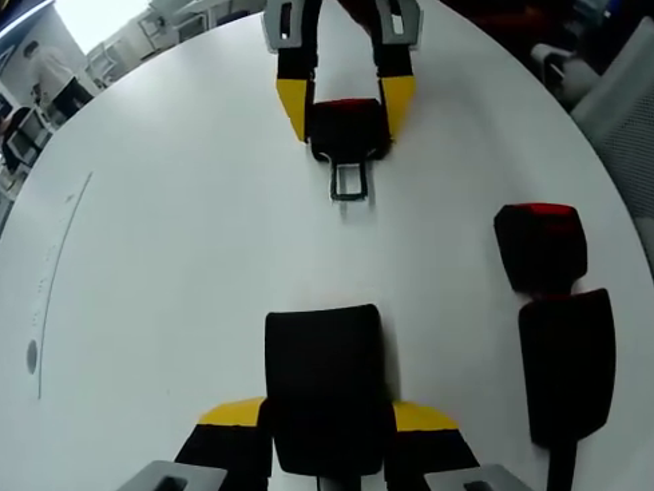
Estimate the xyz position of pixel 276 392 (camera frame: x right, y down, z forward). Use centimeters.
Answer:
(-2.0, 5.7, 9.8)

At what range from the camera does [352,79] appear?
0.237 meters

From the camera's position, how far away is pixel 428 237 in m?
0.153

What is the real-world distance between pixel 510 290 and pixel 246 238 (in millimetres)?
159

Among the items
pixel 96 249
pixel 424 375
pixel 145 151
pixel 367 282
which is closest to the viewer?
pixel 424 375

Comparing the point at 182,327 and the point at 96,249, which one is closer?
the point at 182,327

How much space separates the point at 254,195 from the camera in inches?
7.41

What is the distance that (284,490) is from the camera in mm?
103

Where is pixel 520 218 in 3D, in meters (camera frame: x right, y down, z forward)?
(0.098, -0.015, 0.119)

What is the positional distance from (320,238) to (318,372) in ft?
0.271

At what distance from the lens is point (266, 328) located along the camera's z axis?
11.2 centimetres

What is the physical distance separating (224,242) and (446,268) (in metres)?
0.136

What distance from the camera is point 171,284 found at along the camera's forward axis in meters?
0.169

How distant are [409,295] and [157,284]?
6.48 inches

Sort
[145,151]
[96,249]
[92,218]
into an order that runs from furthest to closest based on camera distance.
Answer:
[145,151] > [92,218] > [96,249]

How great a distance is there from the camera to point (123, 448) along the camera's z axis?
0.120 metres

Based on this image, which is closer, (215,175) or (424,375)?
(424,375)

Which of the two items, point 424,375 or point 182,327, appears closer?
point 424,375

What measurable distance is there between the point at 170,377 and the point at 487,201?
0.225 m

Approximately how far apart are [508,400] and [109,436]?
0.261m

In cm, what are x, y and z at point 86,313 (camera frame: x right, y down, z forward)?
(-20.9, 5.4, 17.5)

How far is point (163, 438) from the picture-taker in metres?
0.122

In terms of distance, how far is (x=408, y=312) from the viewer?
136 millimetres
